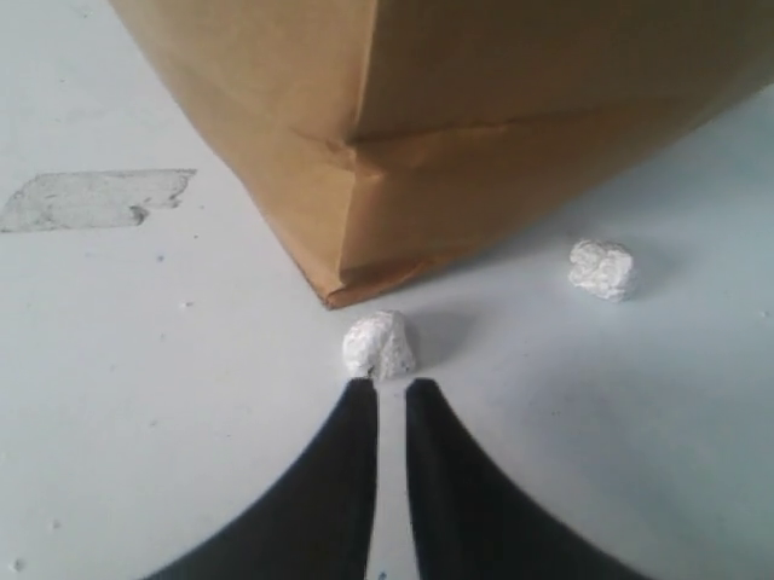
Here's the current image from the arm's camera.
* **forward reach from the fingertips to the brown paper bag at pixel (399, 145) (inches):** 0.5
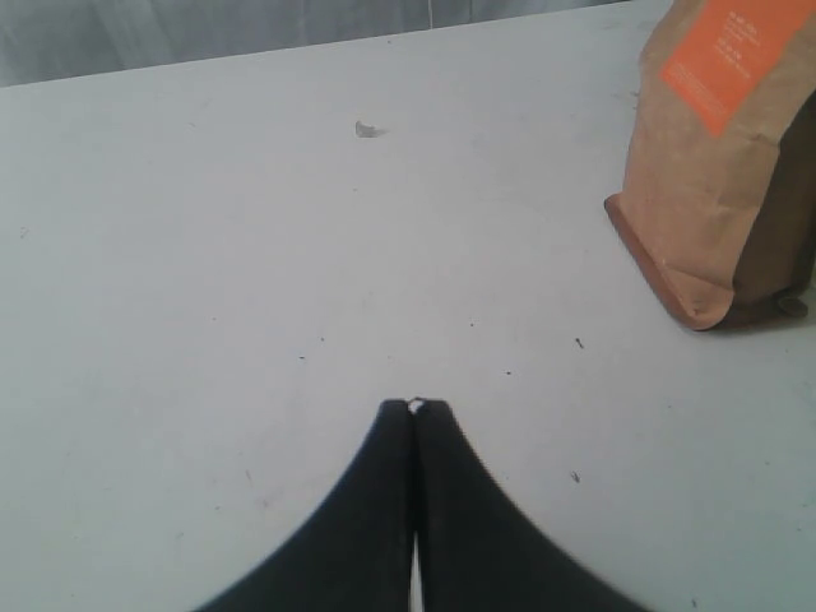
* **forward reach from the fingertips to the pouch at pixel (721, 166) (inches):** 6.8
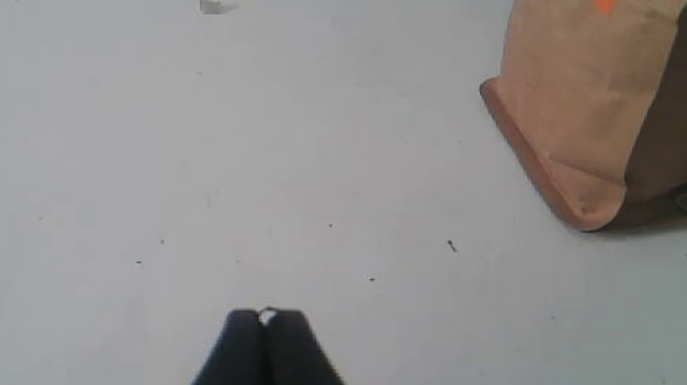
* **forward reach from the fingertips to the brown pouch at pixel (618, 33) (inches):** 6.7
